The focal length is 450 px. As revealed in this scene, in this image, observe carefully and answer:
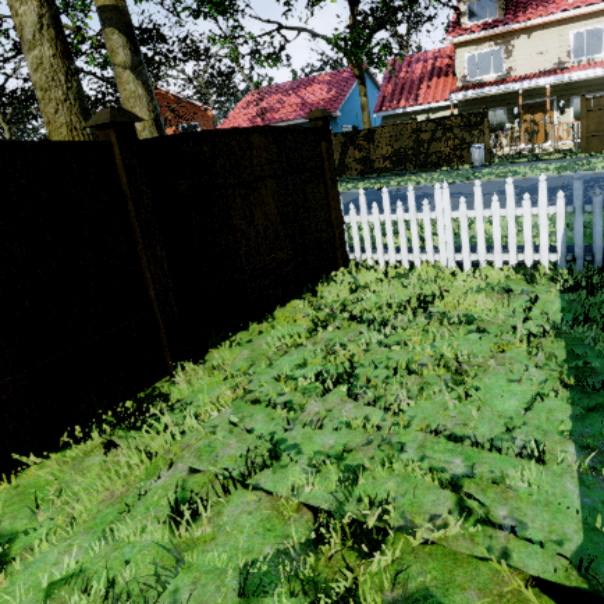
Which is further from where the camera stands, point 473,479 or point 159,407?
point 159,407

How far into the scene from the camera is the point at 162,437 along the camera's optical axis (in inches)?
123

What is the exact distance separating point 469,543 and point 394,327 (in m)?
2.36

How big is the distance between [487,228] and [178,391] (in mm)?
6291

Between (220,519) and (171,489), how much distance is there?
438mm

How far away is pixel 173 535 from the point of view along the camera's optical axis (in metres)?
2.44

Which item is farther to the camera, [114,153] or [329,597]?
[114,153]

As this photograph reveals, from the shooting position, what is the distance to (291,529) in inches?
90.9

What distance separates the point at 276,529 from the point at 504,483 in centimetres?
115

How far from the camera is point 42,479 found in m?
3.09

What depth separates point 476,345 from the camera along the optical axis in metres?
3.68

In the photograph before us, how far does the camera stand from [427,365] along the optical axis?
11.5 ft

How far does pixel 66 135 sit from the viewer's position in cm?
507

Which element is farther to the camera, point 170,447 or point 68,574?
point 170,447

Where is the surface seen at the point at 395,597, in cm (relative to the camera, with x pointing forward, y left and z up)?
(188, -38, -116)

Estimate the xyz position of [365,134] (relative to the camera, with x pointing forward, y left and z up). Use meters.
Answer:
(22.10, -3.32, 8.76)

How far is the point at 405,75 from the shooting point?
2581 centimetres

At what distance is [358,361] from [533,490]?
1780mm

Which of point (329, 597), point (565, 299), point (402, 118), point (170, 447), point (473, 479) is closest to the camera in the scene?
point (329, 597)

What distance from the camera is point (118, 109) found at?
11.4 ft

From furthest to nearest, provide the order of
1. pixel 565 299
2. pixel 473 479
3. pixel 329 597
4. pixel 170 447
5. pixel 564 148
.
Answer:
pixel 564 148 → pixel 565 299 → pixel 170 447 → pixel 473 479 → pixel 329 597

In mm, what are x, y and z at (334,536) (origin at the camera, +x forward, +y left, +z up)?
(2085, -157, -1016)

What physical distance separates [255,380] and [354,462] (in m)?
1.36
